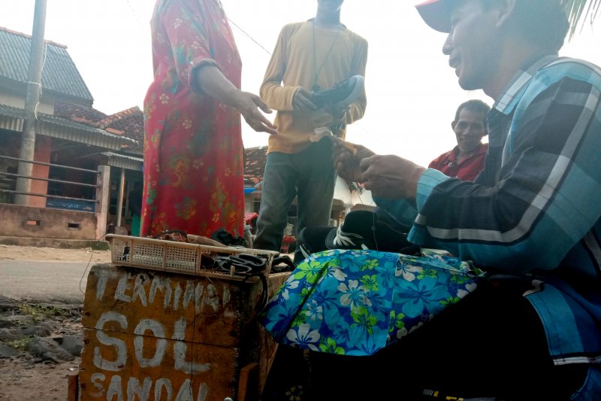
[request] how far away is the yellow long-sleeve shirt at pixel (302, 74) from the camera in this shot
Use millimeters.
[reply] Roughly 2982 mm from the viewpoint.
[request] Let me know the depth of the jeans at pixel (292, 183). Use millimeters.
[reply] Roughly 2917 mm.
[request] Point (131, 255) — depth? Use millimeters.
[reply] Close to 1881 mm.
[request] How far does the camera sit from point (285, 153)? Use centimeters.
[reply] Estimated at 287.0 cm.
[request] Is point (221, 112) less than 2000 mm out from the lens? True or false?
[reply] false
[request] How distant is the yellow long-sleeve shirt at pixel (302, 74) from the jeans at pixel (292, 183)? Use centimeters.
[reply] About 48.2 cm.
